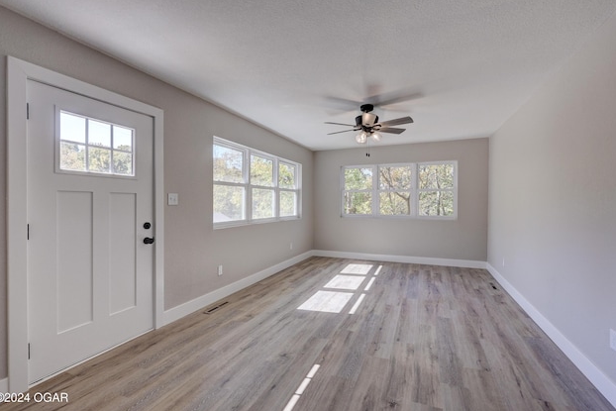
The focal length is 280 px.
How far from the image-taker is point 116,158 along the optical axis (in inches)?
97.1

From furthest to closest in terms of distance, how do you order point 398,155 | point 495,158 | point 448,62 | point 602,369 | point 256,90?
point 398,155 > point 495,158 > point 256,90 > point 448,62 > point 602,369

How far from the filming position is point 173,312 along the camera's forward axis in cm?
299

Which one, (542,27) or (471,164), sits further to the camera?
(471,164)

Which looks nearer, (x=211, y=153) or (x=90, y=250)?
(x=90, y=250)

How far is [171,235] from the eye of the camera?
297 cm

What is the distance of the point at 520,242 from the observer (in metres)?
3.47

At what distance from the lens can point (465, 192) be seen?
5.35 metres

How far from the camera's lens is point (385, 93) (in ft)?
10.2

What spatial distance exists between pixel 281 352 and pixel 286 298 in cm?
130

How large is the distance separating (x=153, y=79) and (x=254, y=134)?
5.64 feet

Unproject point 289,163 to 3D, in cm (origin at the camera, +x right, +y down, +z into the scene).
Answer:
(-36, -83, 562)

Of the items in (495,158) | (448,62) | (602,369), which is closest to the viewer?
(602,369)

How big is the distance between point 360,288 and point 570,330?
2.29 meters

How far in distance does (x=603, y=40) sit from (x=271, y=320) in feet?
11.6

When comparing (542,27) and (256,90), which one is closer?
(542,27)

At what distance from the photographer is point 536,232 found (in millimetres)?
2993

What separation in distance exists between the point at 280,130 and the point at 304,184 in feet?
5.39

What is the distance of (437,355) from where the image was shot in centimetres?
231

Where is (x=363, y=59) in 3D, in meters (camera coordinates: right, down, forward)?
(0.48, -1.24, 2.40)

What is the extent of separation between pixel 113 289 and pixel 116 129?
4.55 feet

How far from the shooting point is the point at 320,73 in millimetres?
2673

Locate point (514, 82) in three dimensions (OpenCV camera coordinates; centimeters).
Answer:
(208, -124, 282)
